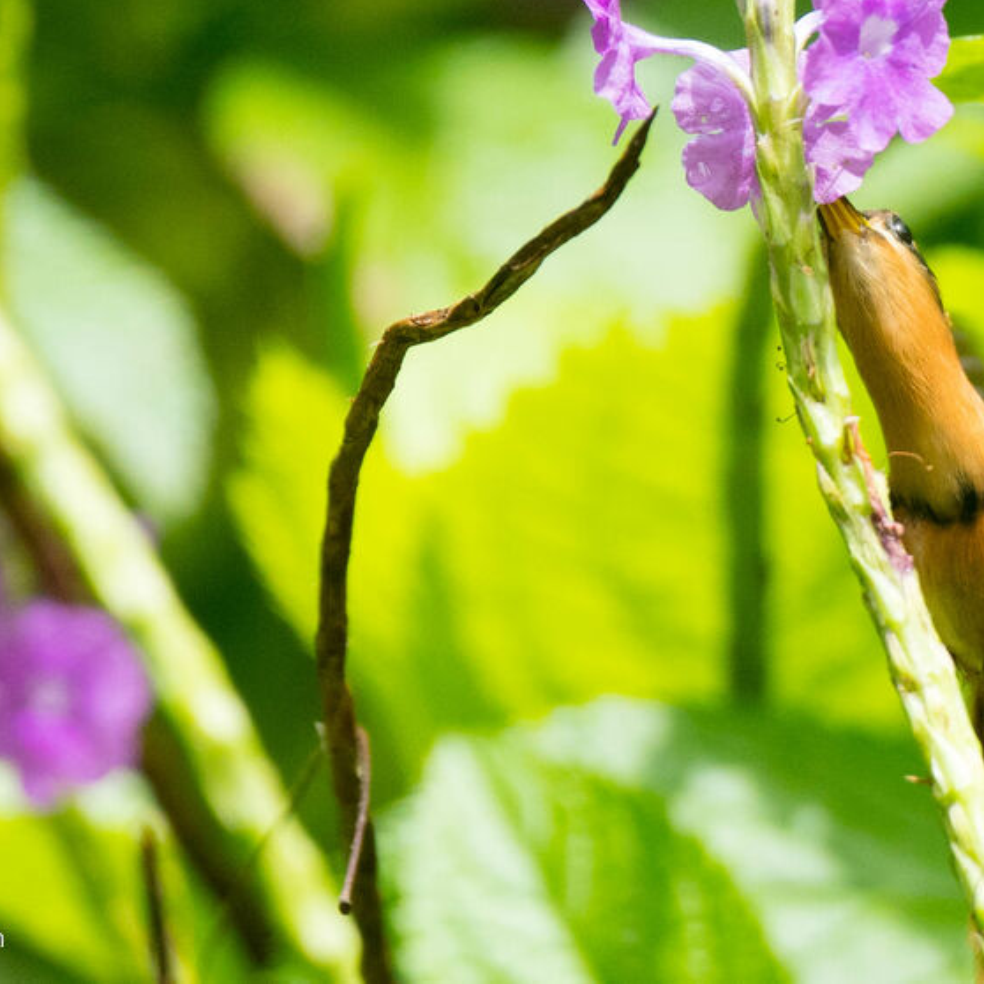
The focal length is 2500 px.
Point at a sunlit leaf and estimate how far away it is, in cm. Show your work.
Position in the image: (517, 536)
Endpoints: (253, 552), (718, 521)
Apparent span = √((718 - 253)² + (552 - 521)²) = 466 px
True span ≈ 6.5 cm
Distance = focal length · true span / apparent span = 2500 · 6.5 / 466 = 34.9 cm
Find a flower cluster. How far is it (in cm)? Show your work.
Position in the image: (836, 67)
Endpoints: (612, 103), (944, 37)
Apparent span = √((944 - 612)² + (103 - 37)²) = 338 px
True span ≈ 2.8 cm
Distance = focal length · true span / apparent span = 2500 · 2.8 / 338 = 20.7 cm
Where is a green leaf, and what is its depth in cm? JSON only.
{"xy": [695, 857], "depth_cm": 27.3}
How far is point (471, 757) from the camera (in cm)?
28.6
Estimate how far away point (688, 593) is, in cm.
34.6
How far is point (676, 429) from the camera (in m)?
0.338
